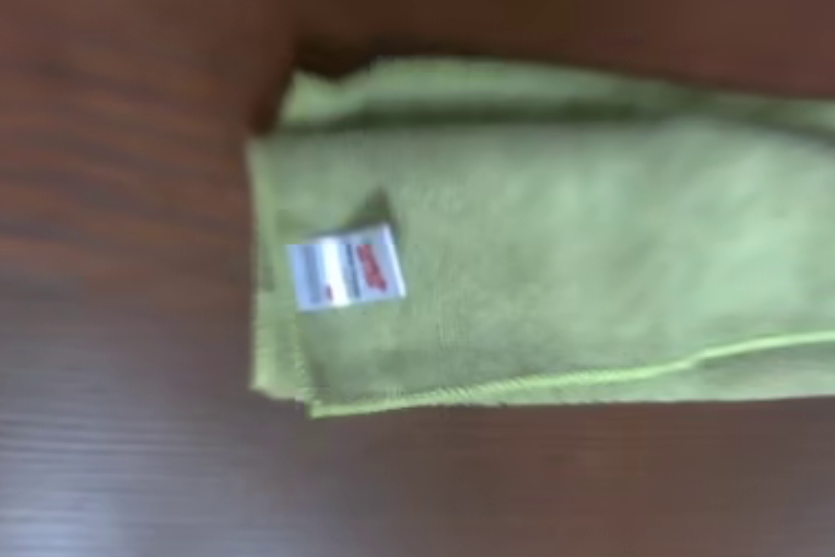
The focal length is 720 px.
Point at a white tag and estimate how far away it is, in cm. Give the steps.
Pixel: (344, 263)
Opposite edges: (293, 281), (397, 260)
Span in the image = sqrt((397 - 293)**2 + (281 - 260)**2) = 106 px
Real span ~ 3.3 cm
Distance from the camera = focal length * real span / span in the image = 720 * 3.3 / 106 = 22.4 cm
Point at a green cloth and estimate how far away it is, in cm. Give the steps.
Pixel: (677, 241)
Opposite edges: (658, 81), (664, 398)
Span in the image = sqrt((664 - 658)**2 + (398 - 81)**2) = 317 px
Real span ~ 11.7 cm
Distance from the camera = focal length * real span / span in the image = 720 * 11.7 / 317 = 26.6 cm
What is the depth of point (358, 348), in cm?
23.7
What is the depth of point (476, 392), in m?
0.249
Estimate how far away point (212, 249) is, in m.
0.239
